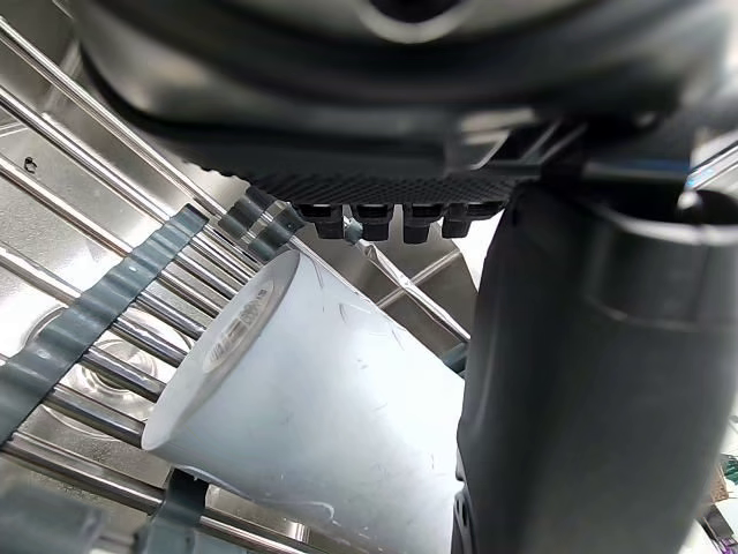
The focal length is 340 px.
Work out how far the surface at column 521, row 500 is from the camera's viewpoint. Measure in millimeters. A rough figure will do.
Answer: 57
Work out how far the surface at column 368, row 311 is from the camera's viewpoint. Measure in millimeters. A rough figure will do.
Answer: 120
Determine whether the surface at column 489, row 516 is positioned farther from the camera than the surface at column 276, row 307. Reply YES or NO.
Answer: NO
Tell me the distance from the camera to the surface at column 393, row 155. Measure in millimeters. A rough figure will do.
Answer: 55
